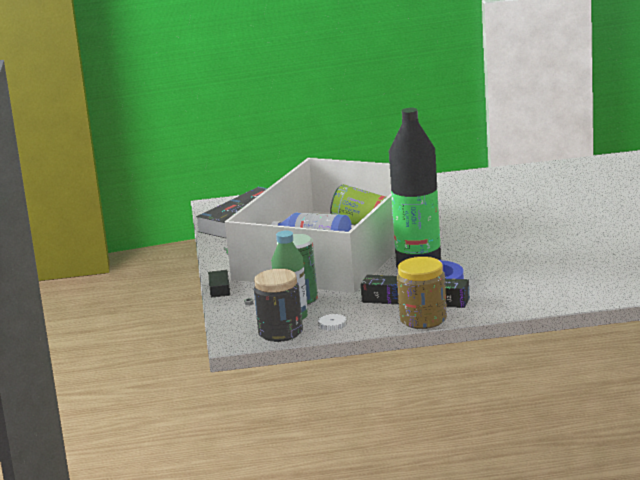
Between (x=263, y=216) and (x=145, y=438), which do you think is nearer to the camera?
(x=263, y=216)

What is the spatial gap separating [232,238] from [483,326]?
1.758 feet

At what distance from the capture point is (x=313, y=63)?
5518 millimetres

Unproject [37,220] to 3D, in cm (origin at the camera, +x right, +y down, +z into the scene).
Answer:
(-96.6, -6.7, 528.3)

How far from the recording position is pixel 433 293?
2.679m

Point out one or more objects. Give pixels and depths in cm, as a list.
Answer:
- jar [421, 293]: 267.5 cm
- gear [332, 322]: 273.8 cm

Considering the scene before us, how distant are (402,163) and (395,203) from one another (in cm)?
8.7

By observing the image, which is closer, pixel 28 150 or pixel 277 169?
pixel 28 150

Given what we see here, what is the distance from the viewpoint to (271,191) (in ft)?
10.173

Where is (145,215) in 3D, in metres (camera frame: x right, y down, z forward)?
(-0.627, -0.088, 5.553)

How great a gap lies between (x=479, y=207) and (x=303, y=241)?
57.3 centimetres

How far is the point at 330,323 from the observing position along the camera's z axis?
2.734m

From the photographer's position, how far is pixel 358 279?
2888 mm

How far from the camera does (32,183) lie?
5.234 m

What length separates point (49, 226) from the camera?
17.374 ft

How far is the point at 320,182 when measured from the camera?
3261mm

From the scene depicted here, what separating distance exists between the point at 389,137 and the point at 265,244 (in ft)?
9.250
